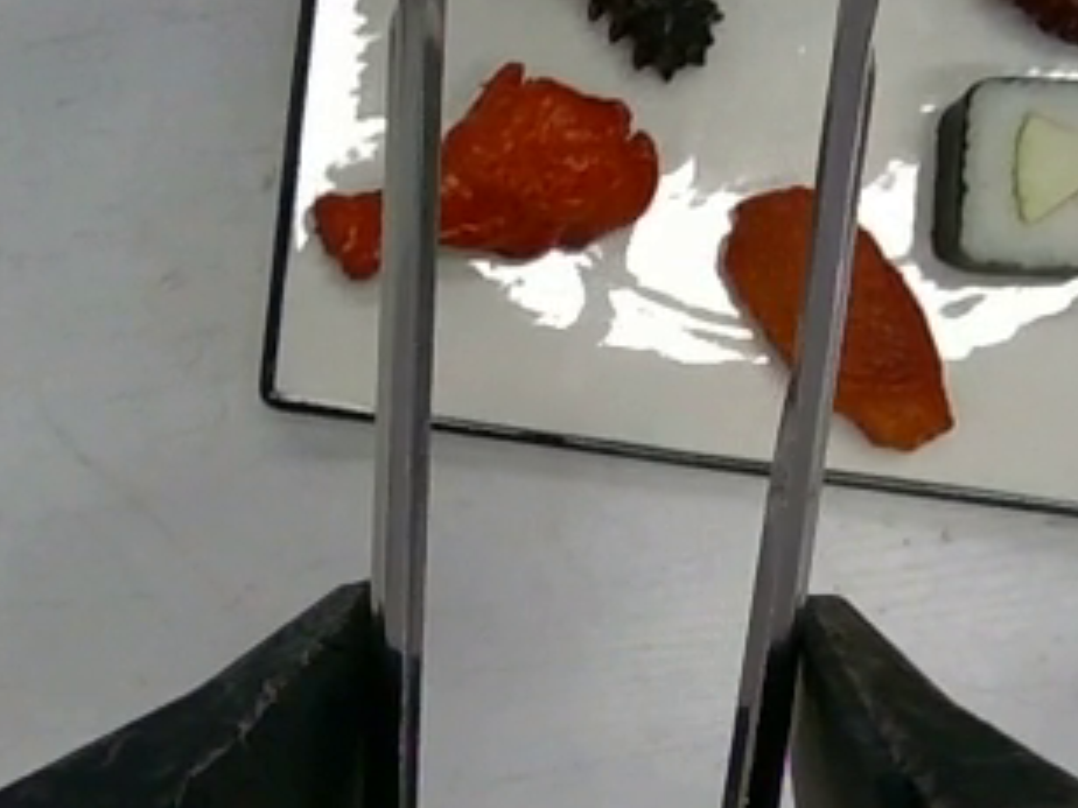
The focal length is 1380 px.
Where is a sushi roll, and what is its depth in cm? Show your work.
Location: (1041, 155)
Edge pixels: (1033, 278), (1051, 80)
Size in the image = sqrt((1051 - 1033)^2 + (278 - 80)^2) = 199 px
Actual size: about 4.3 cm
Depth = focal length * actual size / size in the image = 1380 * 4.3 / 199 = 29.8 cm
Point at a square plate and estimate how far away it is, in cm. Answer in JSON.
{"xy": [614, 348], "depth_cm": 31.5}
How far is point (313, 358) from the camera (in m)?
0.301
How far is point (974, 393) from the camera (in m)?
0.319
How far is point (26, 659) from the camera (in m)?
0.330
